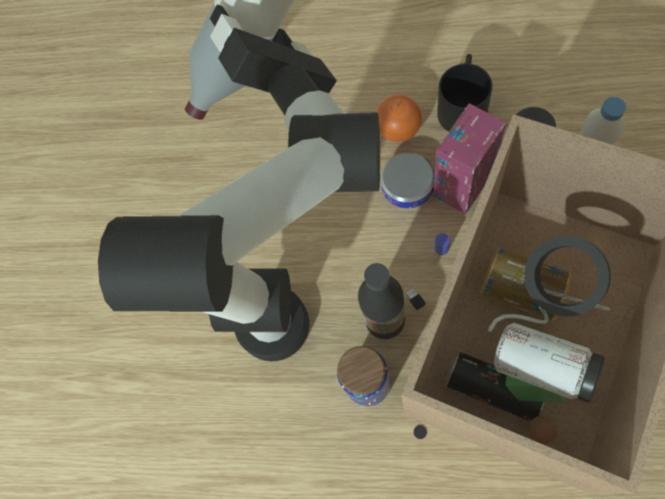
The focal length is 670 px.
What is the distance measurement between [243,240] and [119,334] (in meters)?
0.53

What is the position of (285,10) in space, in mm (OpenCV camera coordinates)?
(-60, -306, 862)

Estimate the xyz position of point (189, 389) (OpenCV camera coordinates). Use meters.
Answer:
(-0.215, 0.210, 1.012)

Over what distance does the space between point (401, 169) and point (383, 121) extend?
81 millimetres

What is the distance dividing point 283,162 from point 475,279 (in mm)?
460

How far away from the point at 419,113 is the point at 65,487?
2.540ft

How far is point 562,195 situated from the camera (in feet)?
3.20

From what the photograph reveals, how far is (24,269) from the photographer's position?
1.11 metres

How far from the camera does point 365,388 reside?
85.1 centimetres

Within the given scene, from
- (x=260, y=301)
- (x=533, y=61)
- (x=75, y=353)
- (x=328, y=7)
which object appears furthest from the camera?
(x=328, y=7)

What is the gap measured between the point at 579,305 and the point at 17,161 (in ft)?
3.11

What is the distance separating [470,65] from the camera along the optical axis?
104.5 centimetres

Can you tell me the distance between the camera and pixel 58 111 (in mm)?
1204

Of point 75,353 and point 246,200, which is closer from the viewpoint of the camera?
point 246,200

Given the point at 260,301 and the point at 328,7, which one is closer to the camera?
the point at 260,301

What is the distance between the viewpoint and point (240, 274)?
2.338 feet

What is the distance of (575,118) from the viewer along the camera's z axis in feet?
3.55

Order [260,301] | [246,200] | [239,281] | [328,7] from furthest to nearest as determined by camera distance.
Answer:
1. [328,7]
2. [260,301]
3. [239,281]
4. [246,200]

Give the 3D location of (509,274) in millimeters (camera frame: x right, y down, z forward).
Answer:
(245, 35, 935)

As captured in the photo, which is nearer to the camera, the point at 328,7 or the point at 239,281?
the point at 239,281

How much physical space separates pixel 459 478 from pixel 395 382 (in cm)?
15.6

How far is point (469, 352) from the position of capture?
0.98m

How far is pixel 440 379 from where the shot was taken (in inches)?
38.22
